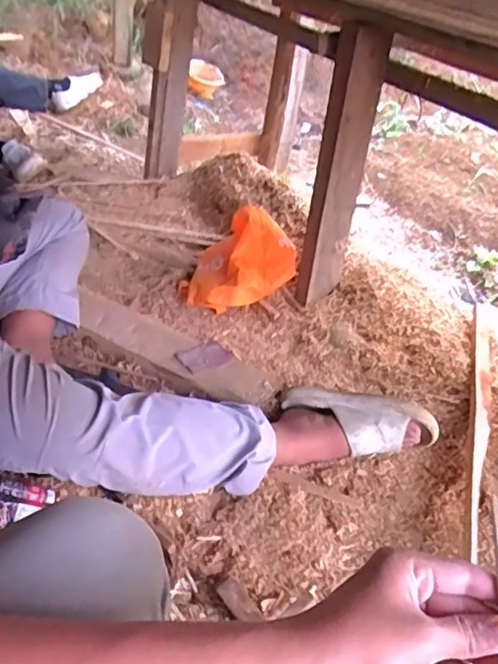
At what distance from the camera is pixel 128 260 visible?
1607 millimetres

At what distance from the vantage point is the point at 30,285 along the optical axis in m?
1.15

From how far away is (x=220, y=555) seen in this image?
0.84 meters

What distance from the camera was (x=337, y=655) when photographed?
0.30 m

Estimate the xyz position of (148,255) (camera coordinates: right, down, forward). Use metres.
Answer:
(-0.291, -0.221, 1.637)

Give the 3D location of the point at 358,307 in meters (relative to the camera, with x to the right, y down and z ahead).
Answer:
(0.271, -0.060, 1.412)

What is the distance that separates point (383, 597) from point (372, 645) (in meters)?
0.03

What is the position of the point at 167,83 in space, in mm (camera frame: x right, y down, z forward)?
(-237, -725, 1652)

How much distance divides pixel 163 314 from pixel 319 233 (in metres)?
0.42

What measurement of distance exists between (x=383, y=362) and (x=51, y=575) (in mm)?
1015

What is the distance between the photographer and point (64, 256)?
1241 mm

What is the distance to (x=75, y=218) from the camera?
1.27 metres

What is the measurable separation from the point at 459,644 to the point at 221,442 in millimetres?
639

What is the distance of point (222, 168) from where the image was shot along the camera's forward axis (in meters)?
1.78

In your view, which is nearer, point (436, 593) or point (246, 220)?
point (436, 593)

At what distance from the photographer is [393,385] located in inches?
48.68

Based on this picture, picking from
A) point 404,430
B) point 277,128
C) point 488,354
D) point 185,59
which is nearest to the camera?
point 404,430

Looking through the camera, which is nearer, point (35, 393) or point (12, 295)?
point (35, 393)

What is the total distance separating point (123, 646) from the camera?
1.003 ft

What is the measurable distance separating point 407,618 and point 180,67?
1727 millimetres

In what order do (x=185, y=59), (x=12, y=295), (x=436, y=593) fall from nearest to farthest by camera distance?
(x=436, y=593) → (x=12, y=295) → (x=185, y=59)

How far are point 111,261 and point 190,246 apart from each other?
0.24 meters

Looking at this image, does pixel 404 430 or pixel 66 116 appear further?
pixel 66 116
